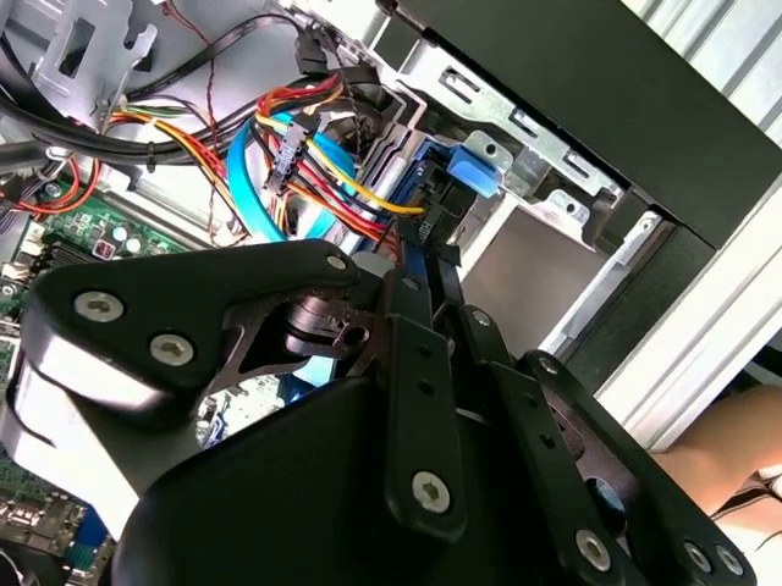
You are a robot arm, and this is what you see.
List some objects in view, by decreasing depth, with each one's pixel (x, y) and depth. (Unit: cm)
green circuit board: [94, 221]; 29.4 cm
black cable: [254, 23]; 27.1 cm
red and yellow wire: [213, 166]; 23.5 cm
metal drive bracket: [100, 27]; 22.1 cm
black cable: [84, 142]; 21.8 cm
blue plastic latch: [467, 167]; 15.7 cm
blue flat cable: [248, 203]; 15.3 cm
metal drive bracket: [429, 68]; 14.0 cm

